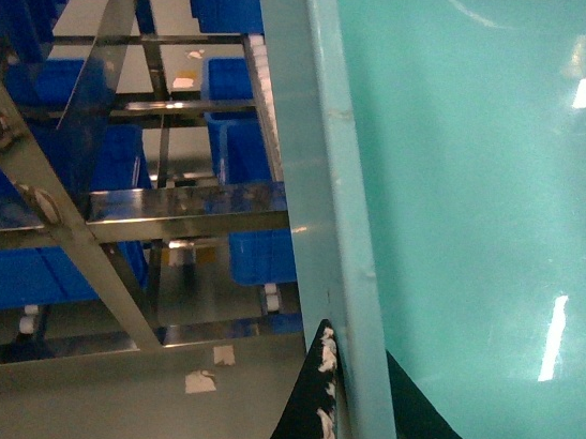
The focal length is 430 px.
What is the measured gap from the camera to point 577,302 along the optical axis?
176mm

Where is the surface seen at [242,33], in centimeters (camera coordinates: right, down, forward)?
(-8.3, -30.5, 71.9)

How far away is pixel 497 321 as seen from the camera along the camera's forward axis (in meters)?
0.169

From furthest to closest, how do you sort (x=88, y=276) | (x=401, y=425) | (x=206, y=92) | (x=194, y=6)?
(x=206, y=92) → (x=194, y=6) → (x=88, y=276) → (x=401, y=425)

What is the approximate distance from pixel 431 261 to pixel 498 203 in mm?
39

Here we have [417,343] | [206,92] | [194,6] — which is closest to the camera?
[417,343]

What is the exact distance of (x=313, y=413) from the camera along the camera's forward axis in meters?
0.065

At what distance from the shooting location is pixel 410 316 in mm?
164

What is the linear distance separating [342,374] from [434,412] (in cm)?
1.7

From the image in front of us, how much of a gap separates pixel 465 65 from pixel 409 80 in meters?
0.026

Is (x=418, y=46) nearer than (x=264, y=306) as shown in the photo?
Yes

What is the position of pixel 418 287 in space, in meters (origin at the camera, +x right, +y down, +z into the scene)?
(0.049, 0.027, 0.166)

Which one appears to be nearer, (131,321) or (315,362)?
(315,362)

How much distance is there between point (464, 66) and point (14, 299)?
79.5 centimetres

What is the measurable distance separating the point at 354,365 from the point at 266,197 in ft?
1.197

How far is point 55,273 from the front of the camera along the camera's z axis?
0.701 metres

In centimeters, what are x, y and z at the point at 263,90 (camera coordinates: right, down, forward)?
(-4.0, -17.0, 57.5)

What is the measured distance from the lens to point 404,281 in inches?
6.52

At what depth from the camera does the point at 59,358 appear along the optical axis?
2.325ft

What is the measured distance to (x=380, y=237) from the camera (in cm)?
16.7

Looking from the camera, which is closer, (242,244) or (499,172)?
(499,172)

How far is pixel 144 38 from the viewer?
2.675 feet

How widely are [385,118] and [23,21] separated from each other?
0.573 m
